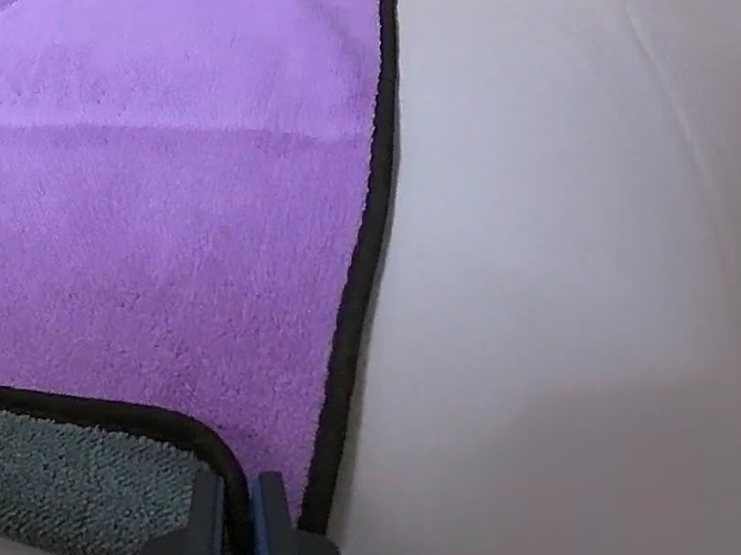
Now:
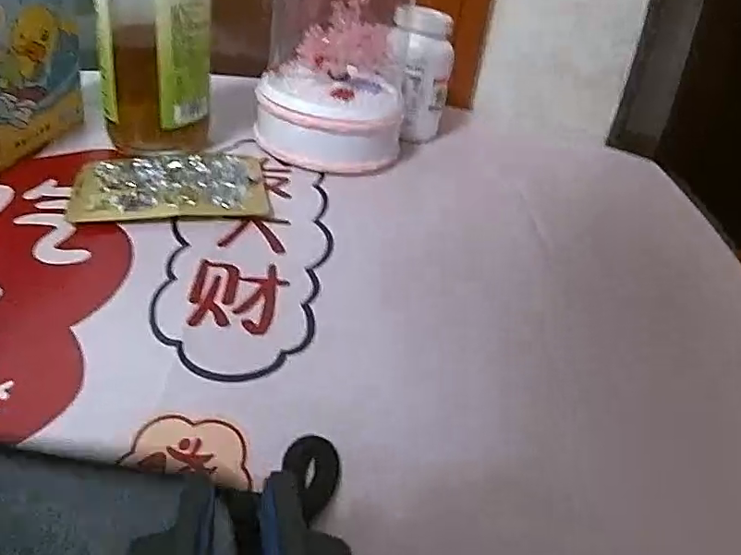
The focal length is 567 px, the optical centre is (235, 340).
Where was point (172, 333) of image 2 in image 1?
out of view
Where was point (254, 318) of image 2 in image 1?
out of view
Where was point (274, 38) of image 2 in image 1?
out of view
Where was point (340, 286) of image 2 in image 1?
out of view
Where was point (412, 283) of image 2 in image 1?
out of view
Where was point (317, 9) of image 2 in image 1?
out of view
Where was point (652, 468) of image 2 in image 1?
out of view
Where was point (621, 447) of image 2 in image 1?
out of view
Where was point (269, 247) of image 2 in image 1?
out of view
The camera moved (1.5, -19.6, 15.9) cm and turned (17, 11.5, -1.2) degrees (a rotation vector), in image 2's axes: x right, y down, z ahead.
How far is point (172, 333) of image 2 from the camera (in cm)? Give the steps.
Match in image 1: out of view, so can't triangulate
Depth ≈ 25.0 cm
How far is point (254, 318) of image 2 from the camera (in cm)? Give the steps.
Match in image 1: out of view, so can't triangulate
Depth ≈ 26.0 cm
